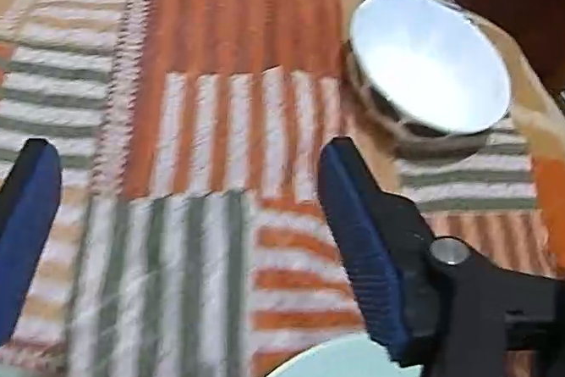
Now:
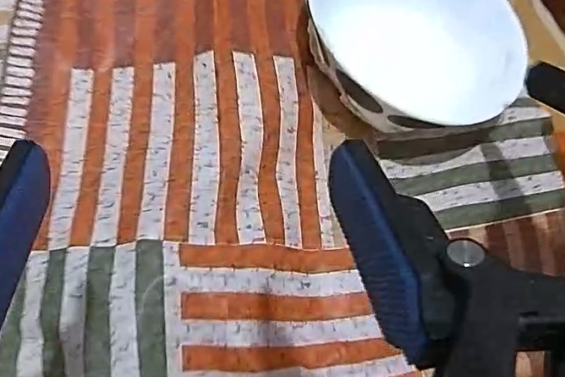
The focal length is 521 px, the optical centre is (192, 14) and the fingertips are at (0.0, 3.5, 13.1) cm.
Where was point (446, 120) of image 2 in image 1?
[450, 129]
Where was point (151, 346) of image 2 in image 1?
[233, 265]
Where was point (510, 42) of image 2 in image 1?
[498, 85]
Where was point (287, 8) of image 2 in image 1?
[331, 45]
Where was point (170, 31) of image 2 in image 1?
[244, 52]
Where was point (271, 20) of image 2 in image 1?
[320, 52]
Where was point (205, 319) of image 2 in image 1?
[273, 249]
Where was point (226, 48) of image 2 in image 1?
[287, 68]
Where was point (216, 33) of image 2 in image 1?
[280, 56]
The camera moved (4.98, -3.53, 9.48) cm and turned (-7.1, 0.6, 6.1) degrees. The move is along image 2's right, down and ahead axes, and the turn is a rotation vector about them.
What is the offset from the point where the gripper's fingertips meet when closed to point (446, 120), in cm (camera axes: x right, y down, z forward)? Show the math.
Same point in image 1: (450, 129)
Lens distortion: noticeable, but triangulation still works here
Without the rotation = (450, 129) rotated by (7.1, -0.6, -6.1) degrees = (446, 36)
Disparity in y = 36 − 120 = -84 px
Pixels from centre = 36 − 14 = 22 px
Depth = (focal length × move down − pixels from centre × move ahead) ÷ disparity = (521 × (-3.53) − 22 × 9.48) ÷ (-84) = (-1839.13 − 208.56) ÷ (-84) = -2047.69 ÷ (-84) = 24.4 cm
Right of the camera ≈ 13.2 cm
Down from the camera ≈ 5.5 cm
Offset = (right, down, depth) − fingertips = (13.2, 5.5, 24.4) − (0.0, 3.5, 13.1) = (13.2, 2.0, 11.3) cm
Between the fingers? no
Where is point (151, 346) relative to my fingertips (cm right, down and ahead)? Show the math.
Same point in image 1: (233, 265)
Lens distortion: too large to triangulate
Depth ≈ 18.5 cm
Right of the camera ≈ -1.7 cm
Down from the camera ≈ 13.8 cm
Offset = (right, down, depth) − fingertips = (-1.7, 13.8, 18.5) − (0.0, 3.5, 13.1) = (-1.7, 10.3, 5.4) cm
Between the fingers? no
